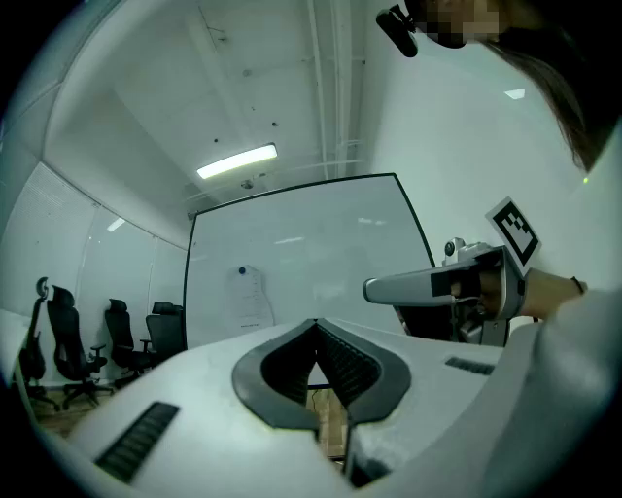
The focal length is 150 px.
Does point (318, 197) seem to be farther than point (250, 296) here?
Yes

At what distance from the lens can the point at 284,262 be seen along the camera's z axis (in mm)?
600

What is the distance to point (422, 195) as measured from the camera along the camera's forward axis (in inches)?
44.89

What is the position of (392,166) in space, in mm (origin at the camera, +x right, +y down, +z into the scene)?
(942, -950, 1471)

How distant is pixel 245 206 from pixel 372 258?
673mm

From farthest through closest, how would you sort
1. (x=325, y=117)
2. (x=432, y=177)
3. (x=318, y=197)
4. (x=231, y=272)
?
(x=325, y=117), (x=432, y=177), (x=318, y=197), (x=231, y=272)

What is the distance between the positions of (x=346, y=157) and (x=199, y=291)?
2.664 meters

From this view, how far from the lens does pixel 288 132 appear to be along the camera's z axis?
2.027 m

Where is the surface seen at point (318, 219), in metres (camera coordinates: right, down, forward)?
(0.029, -0.126, 0.646)

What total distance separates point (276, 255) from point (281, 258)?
0.087ft

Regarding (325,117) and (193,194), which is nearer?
(325,117)

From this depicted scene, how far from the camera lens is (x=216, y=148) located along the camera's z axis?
2.046 metres

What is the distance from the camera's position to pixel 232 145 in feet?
6.805

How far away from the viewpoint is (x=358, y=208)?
0.641m

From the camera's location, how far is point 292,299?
1.792 feet

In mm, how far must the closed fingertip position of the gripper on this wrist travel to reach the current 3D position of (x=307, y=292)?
455

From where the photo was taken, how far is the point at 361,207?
64.1 cm

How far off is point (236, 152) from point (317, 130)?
147.4 cm

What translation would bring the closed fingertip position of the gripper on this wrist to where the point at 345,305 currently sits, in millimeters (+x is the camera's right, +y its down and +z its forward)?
(116, 162, 404)

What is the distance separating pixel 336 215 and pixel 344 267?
238mm

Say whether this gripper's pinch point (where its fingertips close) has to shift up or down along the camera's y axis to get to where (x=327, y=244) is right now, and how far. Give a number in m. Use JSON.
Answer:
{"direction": "up", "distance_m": 0.066}

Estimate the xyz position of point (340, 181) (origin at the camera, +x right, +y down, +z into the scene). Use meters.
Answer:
(0.147, -0.338, 0.704)

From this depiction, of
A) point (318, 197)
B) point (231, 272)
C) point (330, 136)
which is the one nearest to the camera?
point (231, 272)

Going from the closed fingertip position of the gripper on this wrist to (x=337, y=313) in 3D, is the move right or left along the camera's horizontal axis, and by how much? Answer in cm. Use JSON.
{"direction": "right", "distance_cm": 8.7}

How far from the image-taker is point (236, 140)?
2007 mm

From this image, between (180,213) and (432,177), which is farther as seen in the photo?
(180,213)

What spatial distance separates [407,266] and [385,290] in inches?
19.95
